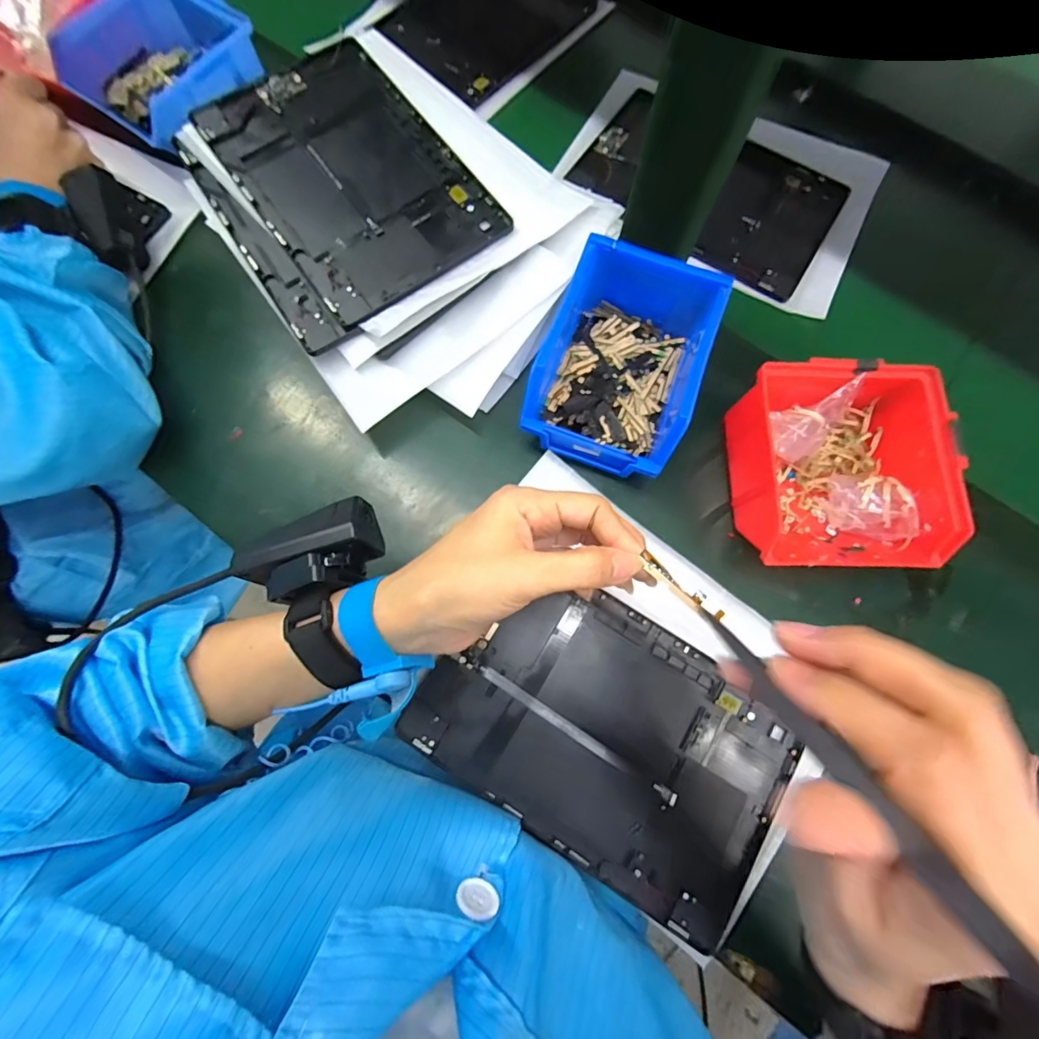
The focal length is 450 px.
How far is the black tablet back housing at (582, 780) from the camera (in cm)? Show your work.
Edges: (438, 661), (750, 878)
Real size ≈ 25.4 cm
Size in the image = √((750 - 438)² + (878 - 661)²) = 380 px
Depth = focal length × real size / size in the image = 450 × 25.4 / 380 = 30.1 cm
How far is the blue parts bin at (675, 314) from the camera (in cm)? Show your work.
Edges: (657, 253), (587, 465)
Real size ≈ 16.4 cm
Size in the image = √((657 - 587)² + (465 - 253)²) = 223 px
Depth = focal length × real size / size in the image = 450 × 16.4 / 223 = 33.1 cm
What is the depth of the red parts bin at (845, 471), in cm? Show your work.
Edges: (726, 460), (967, 460)
Real size ≈ 17.0 cm
Size in the image = 967 - 726 = 241 px
Depth = focal length × real size / size in the image = 450 × 17.0 / 241 = 31.7 cm
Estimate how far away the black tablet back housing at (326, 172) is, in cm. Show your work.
Edges: (270, 77), (414, 293)
Real size ≈ 20.5 cm
Size in the image = √((414 - 270)² + (293 - 77)²) = 260 px
Depth = focal length × real size / size in the image = 450 × 20.5 / 260 = 35.5 cm
